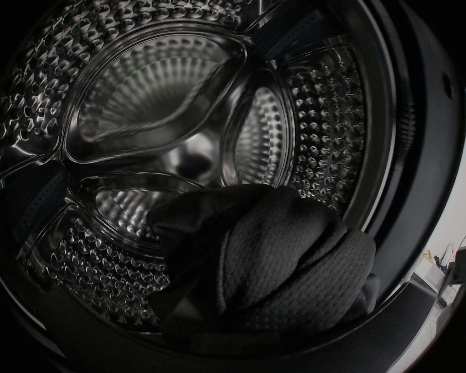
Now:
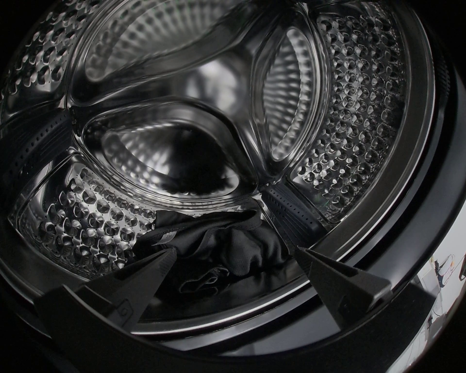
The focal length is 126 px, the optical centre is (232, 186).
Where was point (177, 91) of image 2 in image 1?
[162, 163]
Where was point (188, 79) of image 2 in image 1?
[172, 154]
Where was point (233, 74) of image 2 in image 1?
[209, 149]
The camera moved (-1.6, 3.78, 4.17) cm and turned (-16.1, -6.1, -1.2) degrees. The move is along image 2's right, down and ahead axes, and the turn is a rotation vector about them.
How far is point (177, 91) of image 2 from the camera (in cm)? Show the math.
Match in image 1: (162, 163)
Lens distortion: too large to triangulate
Depth ≈ 13.7 cm
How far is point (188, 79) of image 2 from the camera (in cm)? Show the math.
Match in image 1: (172, 154)
Lens distortion: too large to triangulate
Depth ≈ 12.9 cm
